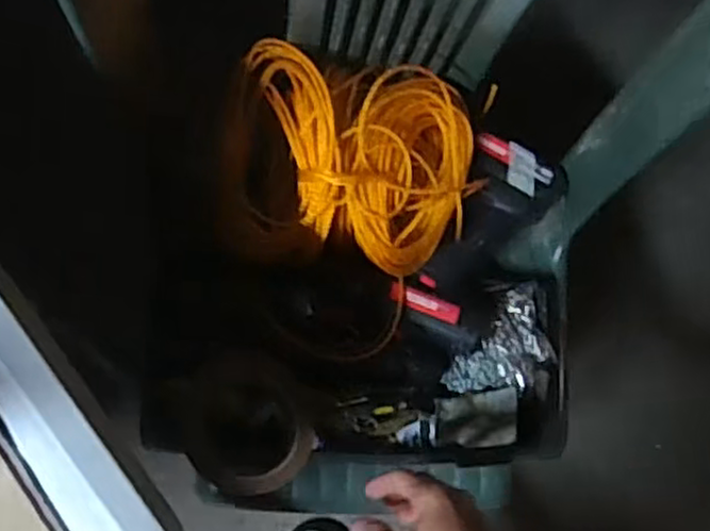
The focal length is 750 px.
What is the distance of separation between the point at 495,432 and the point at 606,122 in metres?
0.291

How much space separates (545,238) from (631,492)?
2.101ft

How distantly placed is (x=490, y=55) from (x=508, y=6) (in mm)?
73

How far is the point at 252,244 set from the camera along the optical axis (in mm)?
655

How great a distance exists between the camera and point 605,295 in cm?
120.4

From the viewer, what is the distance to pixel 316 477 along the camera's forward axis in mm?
704

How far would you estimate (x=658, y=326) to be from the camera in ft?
3.982

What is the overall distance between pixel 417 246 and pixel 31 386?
0.370 meters

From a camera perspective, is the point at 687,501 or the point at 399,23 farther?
the point at 687,501

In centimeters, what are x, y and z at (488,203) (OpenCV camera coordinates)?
(12.4, -5.7, 71.3)

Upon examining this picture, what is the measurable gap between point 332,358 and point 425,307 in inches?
3.69

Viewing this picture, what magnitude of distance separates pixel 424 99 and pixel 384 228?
116 millimetres

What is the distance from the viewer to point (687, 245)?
1.191 metres

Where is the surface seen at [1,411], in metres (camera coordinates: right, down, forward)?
(-0.169, 0.070, 0.350)

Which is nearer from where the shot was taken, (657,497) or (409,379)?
(409,379)

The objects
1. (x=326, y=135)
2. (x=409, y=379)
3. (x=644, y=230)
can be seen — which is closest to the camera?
(x=326, y=135)

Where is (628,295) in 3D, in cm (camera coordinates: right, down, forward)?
(43.3, 4.8, 120.8)

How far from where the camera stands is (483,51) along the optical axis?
64.0cm

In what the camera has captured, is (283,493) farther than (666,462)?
No

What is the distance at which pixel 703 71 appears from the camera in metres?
0.535

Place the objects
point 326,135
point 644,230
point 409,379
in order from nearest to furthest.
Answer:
point 326,135
point 409,379
point 644,230

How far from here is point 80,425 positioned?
359 millimetres

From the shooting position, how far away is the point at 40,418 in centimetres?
35.4
